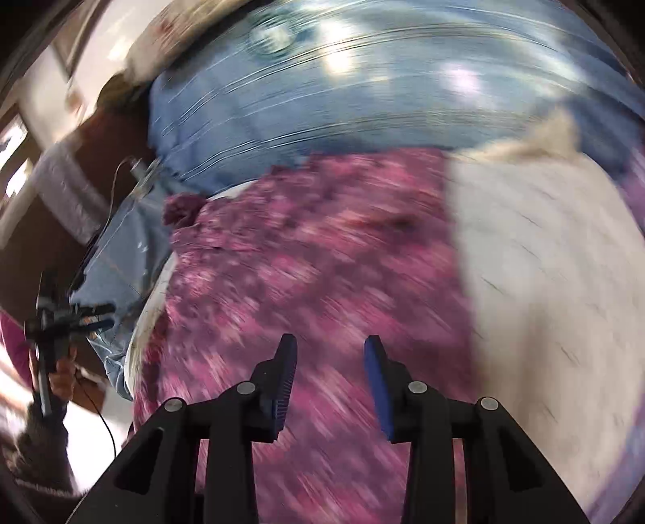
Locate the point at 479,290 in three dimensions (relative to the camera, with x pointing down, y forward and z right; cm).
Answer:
(1.5, 19.9, 14.4)

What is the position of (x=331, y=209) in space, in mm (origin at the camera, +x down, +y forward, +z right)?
(-78, 293, 7)

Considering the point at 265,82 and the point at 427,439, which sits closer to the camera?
the point at 427,439

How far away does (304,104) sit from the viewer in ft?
1.236

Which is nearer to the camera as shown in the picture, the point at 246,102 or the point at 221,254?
the point at 221,254

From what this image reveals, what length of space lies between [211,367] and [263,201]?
25.6 centimetres

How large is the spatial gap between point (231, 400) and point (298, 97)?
478 mm

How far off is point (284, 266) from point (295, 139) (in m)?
0.293

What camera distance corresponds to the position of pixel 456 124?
29.6cm

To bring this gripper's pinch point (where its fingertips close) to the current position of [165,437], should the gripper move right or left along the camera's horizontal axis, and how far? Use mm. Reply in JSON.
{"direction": "left", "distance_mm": 48}

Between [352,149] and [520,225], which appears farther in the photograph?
[352,149]

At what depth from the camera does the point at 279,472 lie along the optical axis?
14.4 centimetres

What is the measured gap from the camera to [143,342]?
0.292 meters

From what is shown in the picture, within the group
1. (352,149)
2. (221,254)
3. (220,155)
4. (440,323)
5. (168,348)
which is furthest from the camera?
(220,155)

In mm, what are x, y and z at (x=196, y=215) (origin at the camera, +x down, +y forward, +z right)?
(-132, 484, -286)

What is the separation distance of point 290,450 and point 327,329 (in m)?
0.111

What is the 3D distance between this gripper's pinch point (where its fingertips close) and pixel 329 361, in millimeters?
76

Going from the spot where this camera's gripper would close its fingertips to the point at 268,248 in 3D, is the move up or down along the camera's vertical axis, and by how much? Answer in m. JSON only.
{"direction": "up", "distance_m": 0.069}

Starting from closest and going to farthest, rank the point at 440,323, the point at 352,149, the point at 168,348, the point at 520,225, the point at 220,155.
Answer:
the point at 440,323
the point at 520,225
the point at 168,348
the point at 352,149
the point at 220,155

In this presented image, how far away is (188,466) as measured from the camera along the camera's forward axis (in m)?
0.048

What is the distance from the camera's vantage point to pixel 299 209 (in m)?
0.319

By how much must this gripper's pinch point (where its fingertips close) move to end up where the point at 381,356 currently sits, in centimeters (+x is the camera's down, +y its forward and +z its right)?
(-0.2, -3.0, 2.3)

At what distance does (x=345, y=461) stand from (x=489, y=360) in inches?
5.42

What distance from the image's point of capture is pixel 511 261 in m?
0.197

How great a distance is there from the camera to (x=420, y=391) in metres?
0.074

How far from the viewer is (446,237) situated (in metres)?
0.209

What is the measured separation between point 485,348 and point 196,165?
0.692 meters
